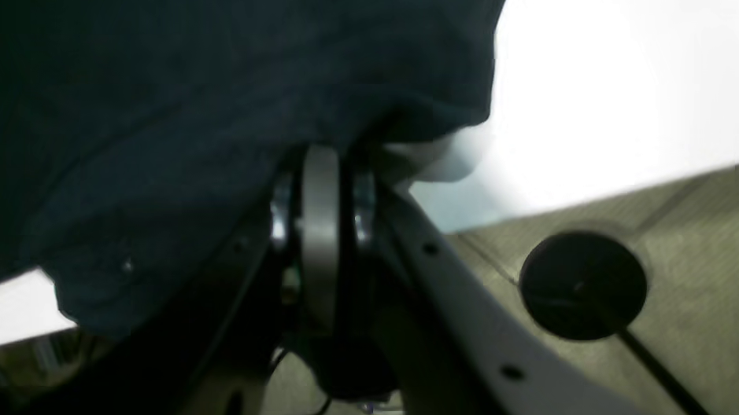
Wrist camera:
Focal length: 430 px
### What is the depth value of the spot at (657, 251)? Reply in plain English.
33.1 inches, roughly.

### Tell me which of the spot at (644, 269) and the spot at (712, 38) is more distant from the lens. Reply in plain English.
Probably the spot at (644, 269).

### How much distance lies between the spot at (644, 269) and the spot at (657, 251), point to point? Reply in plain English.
Estimated: 1.8 inches.

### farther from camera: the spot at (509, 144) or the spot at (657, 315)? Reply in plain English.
My answer is the spot at (657, 315).

